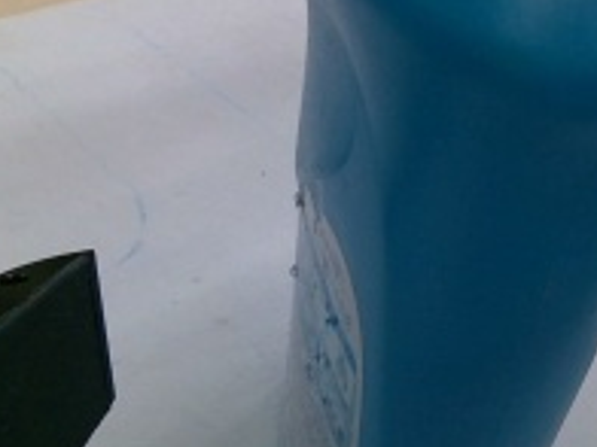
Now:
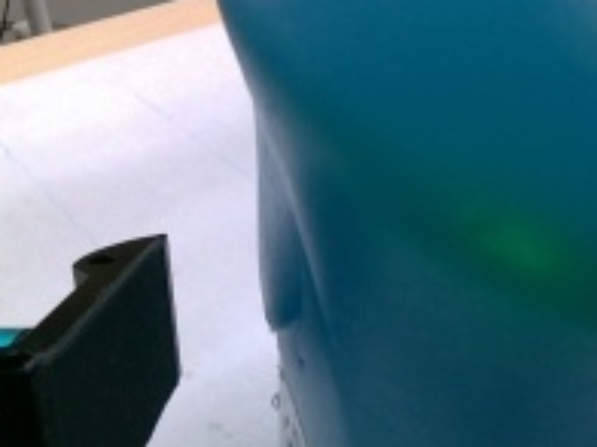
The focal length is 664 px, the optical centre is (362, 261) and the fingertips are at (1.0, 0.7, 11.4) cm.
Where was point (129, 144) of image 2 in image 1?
[132, 78]
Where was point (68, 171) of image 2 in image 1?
[76, 101]
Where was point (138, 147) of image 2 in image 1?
[141, 81]
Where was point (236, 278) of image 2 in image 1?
[239, 204]
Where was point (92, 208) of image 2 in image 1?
[102, 135]
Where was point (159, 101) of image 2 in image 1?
[158, 40]
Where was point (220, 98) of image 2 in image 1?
[215, 40]
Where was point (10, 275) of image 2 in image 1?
[31, 190]
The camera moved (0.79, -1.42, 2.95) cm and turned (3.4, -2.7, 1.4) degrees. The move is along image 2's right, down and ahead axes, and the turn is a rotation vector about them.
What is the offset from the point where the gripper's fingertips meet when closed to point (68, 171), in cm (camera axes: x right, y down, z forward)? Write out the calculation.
Match in image 1: (76, 101)
Lens distortion: small
Without the rotation = (76, 101) rotated by (-3.4, 2.7, -1.4) degrees = (112, 151)
Parallax in x = 112 − 68 = 44 px
Pixels from centre = 112 − 362 = -250 px
Depth = (focal length × move right − pixels from centre × move ahead) / parallax = (664 × 0.79 − (-250) × 2.95) / 44 = (524.56 − (-737.5)) / 44 = 1262.06 / 44 = 28.7 cm
Right of the camera = (x − centre x) × depth / focal length = (68 − 362) × 28.7 / 664 = -12.7 cm
Down from the camera = (y − centre y) × depth / focal length = (171 − 261) × 28.7 / 664 = -3.9 cm
Offset = (right, down, depth) − fingertips = (-12.7, -3.9, 28.7) − (1.0, 0.7, 11.4) = (-13.7, -4.6, 17.3) cm
Between the fingers? no
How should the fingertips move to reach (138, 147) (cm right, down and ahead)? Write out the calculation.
Match in image 1: (141, 81)
Lens distortion: small
Without the rotation = (141, 81) rotated by (-3.4, 2.7, -1.4) degrees = (174, 130)
Parallax in x = 174 − 138 = 36 px
Pixels from centre = 174 − 362 = -188 px
Depth = (focal length × move right − pixels from centre × move ahead) / parallax = (664 × 0.79 − (-188) × 2.95) / 36 = (524.56 − (-554.6)) / 36 = 1079.16 / 36 = 30.0 cm
Right of the camera = (x − centre x) × depth / focal length = (138 − 362) × 30.0 / 664 = -10.1 cm
Down from the camera = (y − centre y) × depth / focal length = (147 − 261) × 30.0 / 664 = -5.2 cm
Offset = (right, down, depth) − fingertips = (-10.1, -5.2, 30.0) − (1.0, 0.7, 11.4) = (-11.1, -5.9, 18.6) cm
Between the fingers? no
